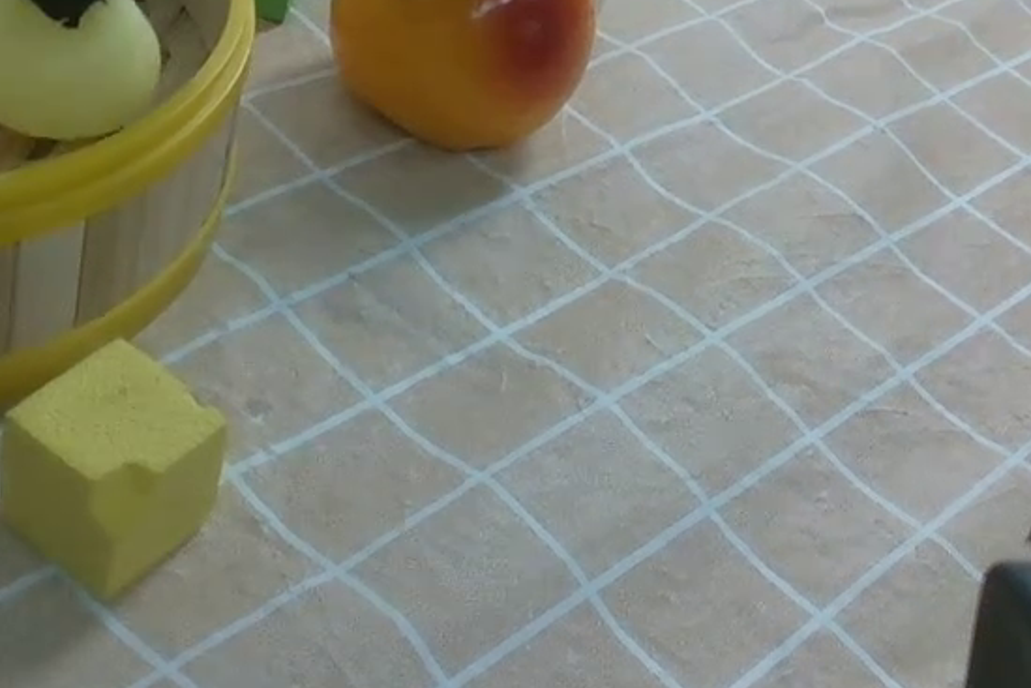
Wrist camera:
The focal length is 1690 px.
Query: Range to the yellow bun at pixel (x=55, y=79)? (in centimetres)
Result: About 41.4 centimetres
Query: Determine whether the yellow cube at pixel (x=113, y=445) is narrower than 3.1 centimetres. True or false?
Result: False
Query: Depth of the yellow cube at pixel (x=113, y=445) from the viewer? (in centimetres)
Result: About 36.7 centimetres
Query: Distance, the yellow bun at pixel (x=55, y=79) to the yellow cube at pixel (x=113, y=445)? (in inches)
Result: About 3.9 inches
